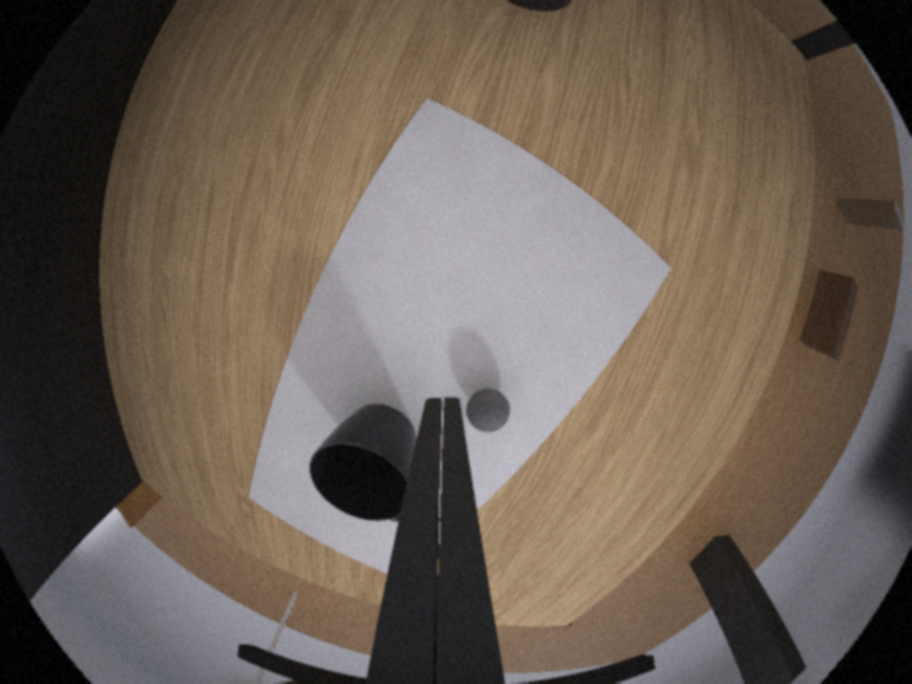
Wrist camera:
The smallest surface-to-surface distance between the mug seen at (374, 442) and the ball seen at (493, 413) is 60 mm.
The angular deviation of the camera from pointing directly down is 17°.
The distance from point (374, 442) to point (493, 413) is 108 mm.
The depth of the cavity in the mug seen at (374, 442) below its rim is 84 mm.
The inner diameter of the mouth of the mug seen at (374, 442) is 96 mm.
